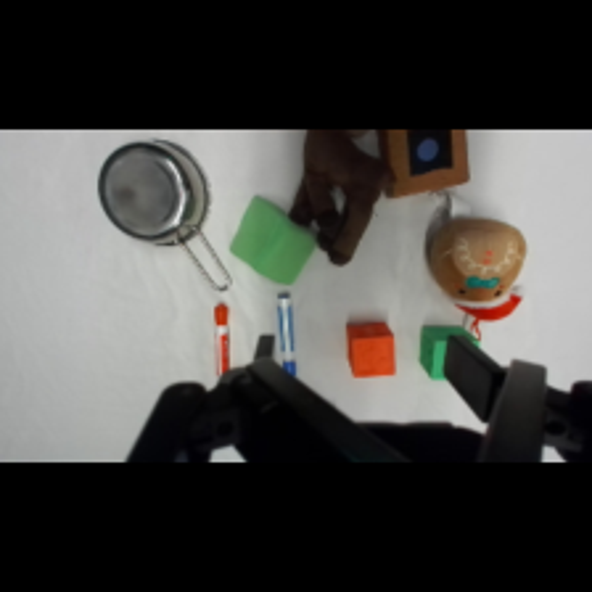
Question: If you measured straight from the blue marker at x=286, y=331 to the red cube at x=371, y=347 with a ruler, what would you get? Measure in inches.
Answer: approx 5 in

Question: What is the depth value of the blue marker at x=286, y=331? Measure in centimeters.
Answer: 45 cm or so.

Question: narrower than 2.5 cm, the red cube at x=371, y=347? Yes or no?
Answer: no

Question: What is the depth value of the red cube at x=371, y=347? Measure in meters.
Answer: Roughly 0.42 m from the viewpoint.

